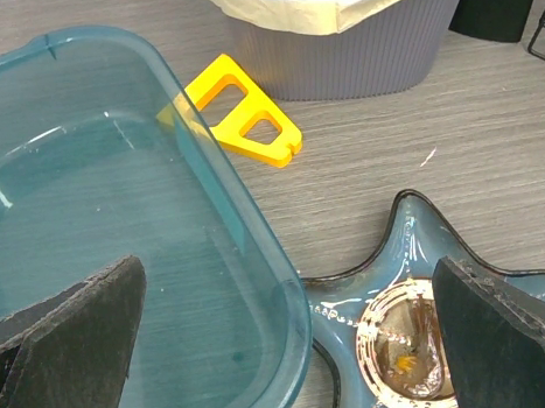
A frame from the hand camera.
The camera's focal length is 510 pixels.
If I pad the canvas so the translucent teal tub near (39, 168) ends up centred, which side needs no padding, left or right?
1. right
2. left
1

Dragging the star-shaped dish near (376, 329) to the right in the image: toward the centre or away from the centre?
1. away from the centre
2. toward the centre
1

